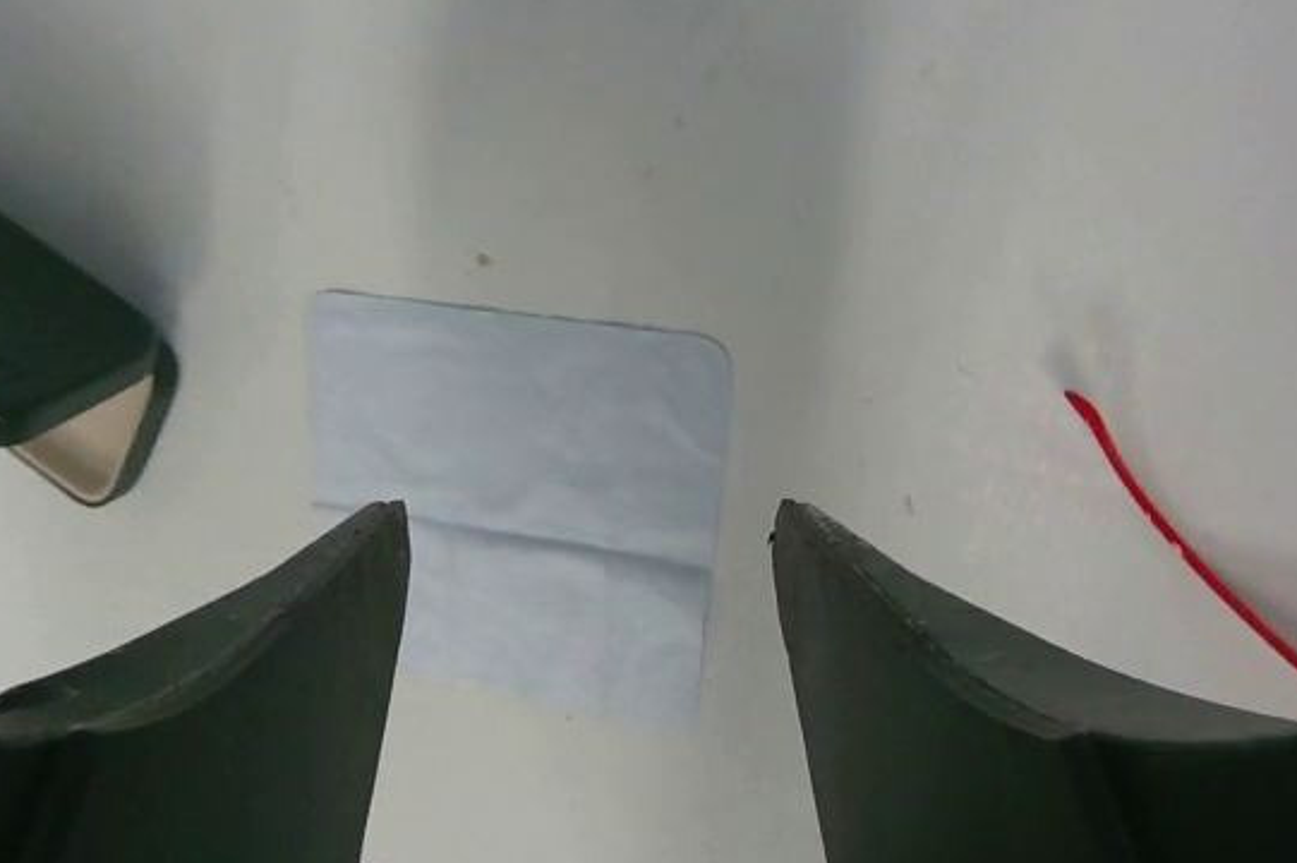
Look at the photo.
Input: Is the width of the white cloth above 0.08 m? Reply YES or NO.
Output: YES
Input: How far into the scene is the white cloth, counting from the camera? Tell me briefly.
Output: Depth: 0.294 m.
